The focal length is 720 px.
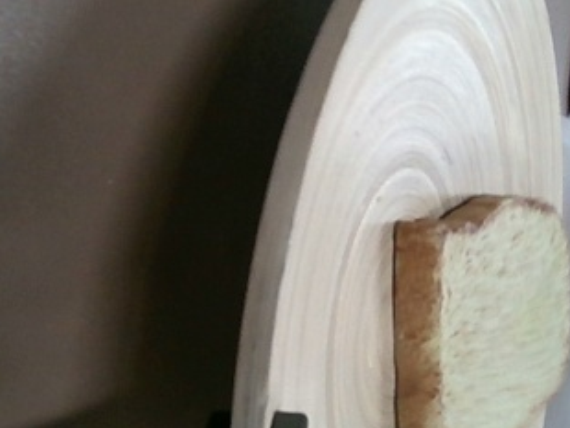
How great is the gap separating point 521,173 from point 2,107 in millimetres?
276

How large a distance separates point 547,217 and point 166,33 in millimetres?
232

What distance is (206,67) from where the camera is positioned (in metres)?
0.176

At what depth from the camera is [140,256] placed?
0.165 meters

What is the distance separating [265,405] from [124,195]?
0.056 metres

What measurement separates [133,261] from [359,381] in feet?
0.366

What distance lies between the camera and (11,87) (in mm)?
128

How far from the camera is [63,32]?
136mm

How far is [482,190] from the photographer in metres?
0.318

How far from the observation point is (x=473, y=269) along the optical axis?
0.276 meters

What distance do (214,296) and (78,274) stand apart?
0.170 ft

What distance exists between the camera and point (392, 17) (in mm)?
210

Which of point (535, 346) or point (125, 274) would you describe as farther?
point (535, 346)

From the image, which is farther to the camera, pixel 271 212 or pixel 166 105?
pixel 166 105

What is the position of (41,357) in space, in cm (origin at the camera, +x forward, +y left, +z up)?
(14.3, 4.9, -2.9)

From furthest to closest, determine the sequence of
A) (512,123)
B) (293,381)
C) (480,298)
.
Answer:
(512,123)
(480,298)
(293,381)

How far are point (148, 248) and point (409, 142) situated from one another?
0.121 m

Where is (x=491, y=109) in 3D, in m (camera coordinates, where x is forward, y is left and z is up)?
(0.307, -0.090, 0.045)

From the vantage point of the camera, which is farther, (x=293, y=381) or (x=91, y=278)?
(x=293, y=381)

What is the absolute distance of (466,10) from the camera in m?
0.260

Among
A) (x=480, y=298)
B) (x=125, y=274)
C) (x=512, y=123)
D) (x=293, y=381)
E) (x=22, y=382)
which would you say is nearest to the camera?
(x=22, y=382)

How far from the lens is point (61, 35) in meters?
0.136

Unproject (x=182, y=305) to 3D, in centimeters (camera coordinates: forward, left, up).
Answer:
(18.2, 2.6, -2.3)
